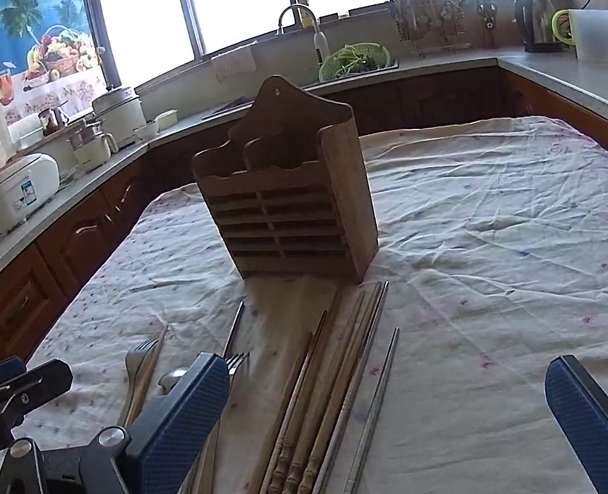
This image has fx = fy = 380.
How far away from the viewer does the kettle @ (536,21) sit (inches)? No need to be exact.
Roughly 38 in.
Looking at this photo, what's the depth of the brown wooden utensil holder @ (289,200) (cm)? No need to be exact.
Depth: 32 cm.
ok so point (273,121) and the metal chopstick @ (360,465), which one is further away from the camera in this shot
Probably point (273,121).
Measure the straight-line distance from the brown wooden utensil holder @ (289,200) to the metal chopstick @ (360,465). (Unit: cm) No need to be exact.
Straight line: 21 cm.
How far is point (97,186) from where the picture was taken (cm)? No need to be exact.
125 cm or so.
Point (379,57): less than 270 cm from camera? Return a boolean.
True
